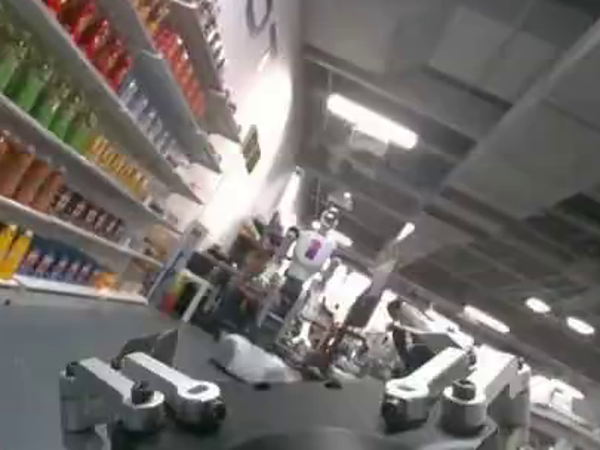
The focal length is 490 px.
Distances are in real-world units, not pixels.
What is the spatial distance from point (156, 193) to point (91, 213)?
4.216 ft

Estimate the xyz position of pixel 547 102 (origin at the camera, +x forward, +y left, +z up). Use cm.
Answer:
(420.0, -204.9, 101.5)

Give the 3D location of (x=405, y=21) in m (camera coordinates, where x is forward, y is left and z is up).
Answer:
(4.882, -1.026, 2.001)

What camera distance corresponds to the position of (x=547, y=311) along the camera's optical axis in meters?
8.095

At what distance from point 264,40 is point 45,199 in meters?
3.131

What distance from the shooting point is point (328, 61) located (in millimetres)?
6122

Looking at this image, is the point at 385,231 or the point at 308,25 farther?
the point at 385,231

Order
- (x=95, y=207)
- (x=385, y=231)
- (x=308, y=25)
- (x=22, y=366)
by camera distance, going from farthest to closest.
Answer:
1. (x=385, y=231)
2. (x=308, y=25)
3. (x=95, y=207)
4. (x=22, y=366)

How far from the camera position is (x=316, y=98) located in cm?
736.8

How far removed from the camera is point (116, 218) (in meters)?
3.222

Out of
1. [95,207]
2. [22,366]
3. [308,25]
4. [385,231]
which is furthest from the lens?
[385,231]

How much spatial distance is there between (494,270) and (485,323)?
0.877m

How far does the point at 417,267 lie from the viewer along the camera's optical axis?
27.110 ft

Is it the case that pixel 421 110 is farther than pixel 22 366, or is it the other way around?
pixel 421 110

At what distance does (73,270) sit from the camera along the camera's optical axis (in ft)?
9.170

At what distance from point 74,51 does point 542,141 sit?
4.368 meters

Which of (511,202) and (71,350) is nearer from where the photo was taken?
(71,350)

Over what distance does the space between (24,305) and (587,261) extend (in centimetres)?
757.9

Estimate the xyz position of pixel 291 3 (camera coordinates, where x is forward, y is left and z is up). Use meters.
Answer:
(4.846, 0.095, 2.193)

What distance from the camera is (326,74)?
6.621 metres

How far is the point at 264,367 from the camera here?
397.9cm

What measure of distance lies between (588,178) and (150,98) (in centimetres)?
423.6

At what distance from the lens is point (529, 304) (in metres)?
8.057
